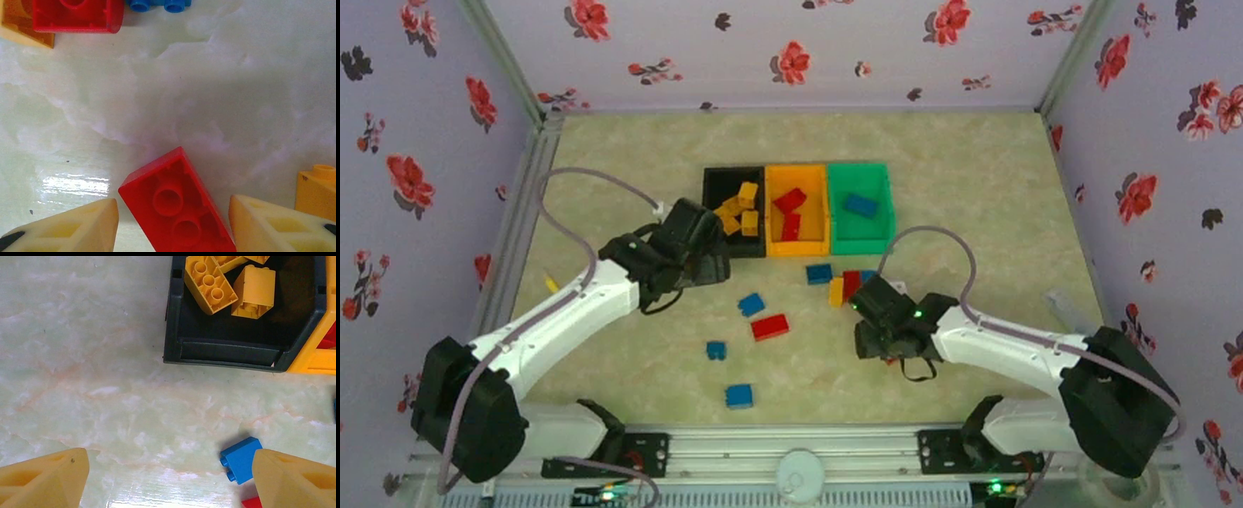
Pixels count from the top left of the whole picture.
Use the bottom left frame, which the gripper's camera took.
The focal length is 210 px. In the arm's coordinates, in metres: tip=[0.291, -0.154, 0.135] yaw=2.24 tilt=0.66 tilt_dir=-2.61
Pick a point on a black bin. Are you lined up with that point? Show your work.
Black bin: at (225, 352)
Spot straight below the gripper: (158, 426)
Gap right in the image ≈ 0.058 m
Gap up in the image ≈ 0.070 m
Image right, in the arm's axes = (cos(yaw), sin(yaw)) = (cos(2.24), sin(2.24)) = (-0.620, 0.784)
Image up, in the arm's axes = (-sin(yaw), cos(yaw)) = (-0.784, -0.620)
Move = gap right * image right + gap up * image up = 0.058 * (-0.620, 0.784) + 0.070 * (-0.784, -0.620) = (-0.091, 0.002) m
Goal = tip + move = (0.291, -0.154) + (-0.091, 0.002) = (0.200, -0.152) m
Length of the move = sqrt((-0.091)^2 + 0.002^2) = 0.091 m
Lined up (within 0.02 m)? 0.091 >= 0.02, so no
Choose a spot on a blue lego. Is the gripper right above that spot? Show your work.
Blue lego: at (241, 459)
Spot straight below the gripper: (158, 426)
Gap right in the image ≈ 0.082 m
Gap up in the image ≈ -0.030 m
Image right, in the arm's axes = (cos(yaw), sin(yaw)) = (cos(2.24), sin(2.24)) = (-0.620, 0.784)
Image up, in the arm's axes = (-sin(yaw), cos(yaw)) = (-0.784, -0.620)
Move = gap right * image right + gap up * image up = 0.082 * (-0.620, 0.784) + (-0.030) * (-0.784, -0.620) = (-0.027, 0.083) m
Goal = tip + move = (0.291, -0.154) + (-0.027, 0.083) = (0.264, -0.071) m
Length of the move = sqrt((-0.027)^2 + 0.083^2) = 0.087 m
Lined up (within 0.02 m)? 0.087 >= 0.02, so no
